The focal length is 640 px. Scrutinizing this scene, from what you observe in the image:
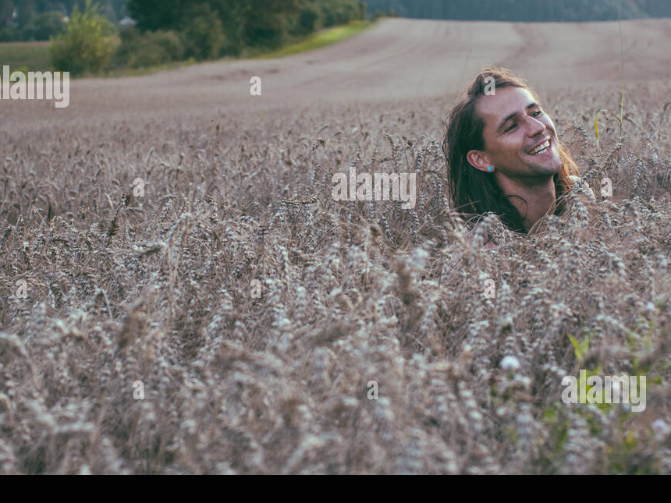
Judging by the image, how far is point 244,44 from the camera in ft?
143

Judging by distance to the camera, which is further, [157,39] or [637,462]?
[157,39]

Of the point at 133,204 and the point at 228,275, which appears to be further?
the point at 133,204

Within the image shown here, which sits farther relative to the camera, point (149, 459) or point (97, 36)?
point (97, 36)

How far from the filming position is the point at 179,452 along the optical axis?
1637 mm

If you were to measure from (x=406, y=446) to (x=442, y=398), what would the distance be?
0.60 feet

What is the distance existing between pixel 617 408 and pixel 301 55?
3958 centimetres

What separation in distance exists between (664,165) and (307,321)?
114 inches

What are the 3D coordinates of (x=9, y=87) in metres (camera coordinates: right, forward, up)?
(-9.60, 19.24, 4.85)

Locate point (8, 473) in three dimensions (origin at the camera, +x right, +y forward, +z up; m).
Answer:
(-0.73, 1.49, -0.50)

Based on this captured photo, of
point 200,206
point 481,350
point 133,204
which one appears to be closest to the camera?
point 481,350

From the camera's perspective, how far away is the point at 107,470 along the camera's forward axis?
60.6 inches

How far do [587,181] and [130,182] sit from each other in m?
3.12

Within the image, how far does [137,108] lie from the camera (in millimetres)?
13035

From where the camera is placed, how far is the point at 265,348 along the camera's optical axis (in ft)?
6.89

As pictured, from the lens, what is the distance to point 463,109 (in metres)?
3.34

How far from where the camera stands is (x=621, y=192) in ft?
12.5

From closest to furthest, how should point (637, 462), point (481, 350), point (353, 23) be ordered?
point (637, 462) < point (481, 350) < point (353, 23)

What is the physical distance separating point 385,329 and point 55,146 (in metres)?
6.08

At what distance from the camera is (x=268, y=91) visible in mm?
21323

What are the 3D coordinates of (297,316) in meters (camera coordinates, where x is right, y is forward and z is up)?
(-0.11, 1.98, -0.20)

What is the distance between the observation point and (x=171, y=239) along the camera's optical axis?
2.51 m

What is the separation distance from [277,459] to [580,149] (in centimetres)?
389
